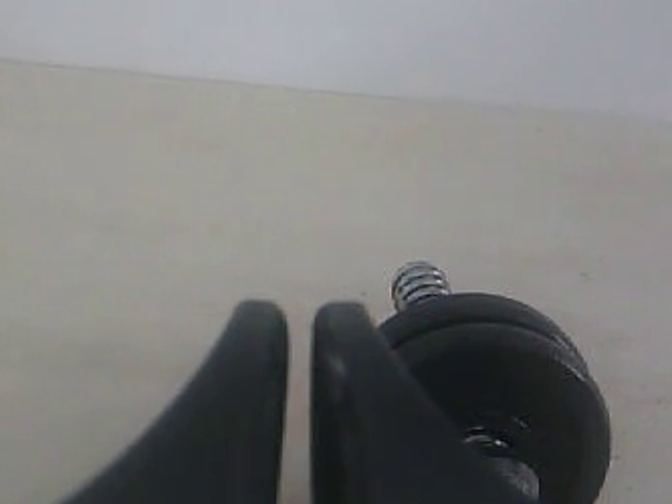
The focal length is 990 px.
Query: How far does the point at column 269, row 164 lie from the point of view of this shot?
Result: 55.8 cm
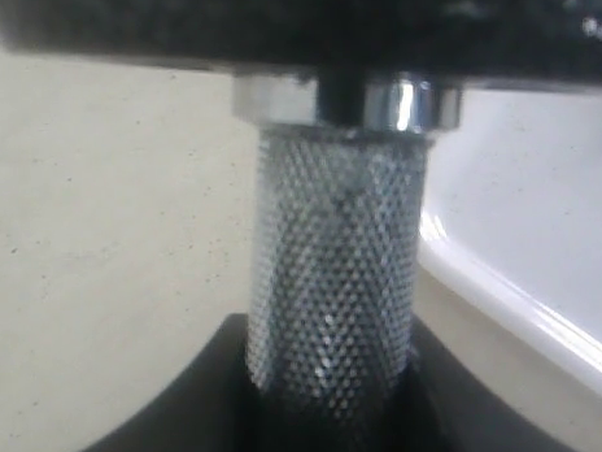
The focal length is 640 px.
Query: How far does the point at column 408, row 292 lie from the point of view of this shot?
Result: 9.6 cm
